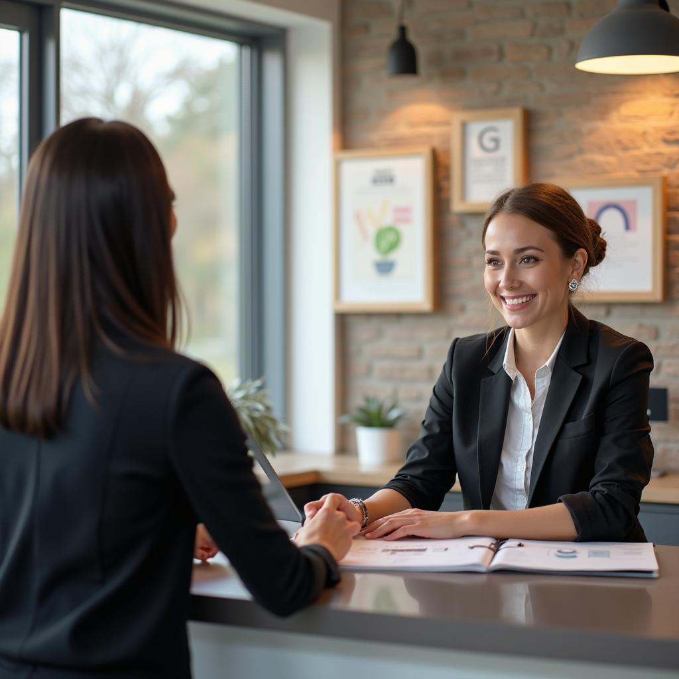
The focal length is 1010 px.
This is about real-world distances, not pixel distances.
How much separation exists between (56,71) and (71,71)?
0.20 metres

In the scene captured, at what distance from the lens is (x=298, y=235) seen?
471 centimetres

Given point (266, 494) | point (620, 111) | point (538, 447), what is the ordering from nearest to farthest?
point (266, 494) → point (538, 447) → point (620, 111)

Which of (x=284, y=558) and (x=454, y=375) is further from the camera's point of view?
(x=454, y=375)

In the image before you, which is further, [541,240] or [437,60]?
[437,60]

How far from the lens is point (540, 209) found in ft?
7.63

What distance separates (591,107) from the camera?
13.5ft

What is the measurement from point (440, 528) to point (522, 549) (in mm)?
182

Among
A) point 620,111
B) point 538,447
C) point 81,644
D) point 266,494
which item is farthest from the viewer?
point 620,111

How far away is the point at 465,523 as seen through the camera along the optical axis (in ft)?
6.23

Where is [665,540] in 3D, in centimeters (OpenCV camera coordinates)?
(114, 70, 353)

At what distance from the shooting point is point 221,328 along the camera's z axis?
4637 millimetres

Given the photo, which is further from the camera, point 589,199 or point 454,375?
point 589,199

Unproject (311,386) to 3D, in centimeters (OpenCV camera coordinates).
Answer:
(-13, 22, 467)

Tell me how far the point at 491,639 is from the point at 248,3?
343 cm

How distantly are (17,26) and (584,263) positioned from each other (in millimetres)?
2343

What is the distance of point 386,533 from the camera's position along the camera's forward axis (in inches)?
76.3

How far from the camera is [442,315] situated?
14.6 feet

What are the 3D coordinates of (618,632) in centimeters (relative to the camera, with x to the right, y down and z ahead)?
(36, 37, 129)

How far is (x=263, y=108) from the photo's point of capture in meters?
4.72

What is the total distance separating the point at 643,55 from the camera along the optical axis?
301 cm

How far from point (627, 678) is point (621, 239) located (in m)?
2.90

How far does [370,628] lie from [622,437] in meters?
0.94
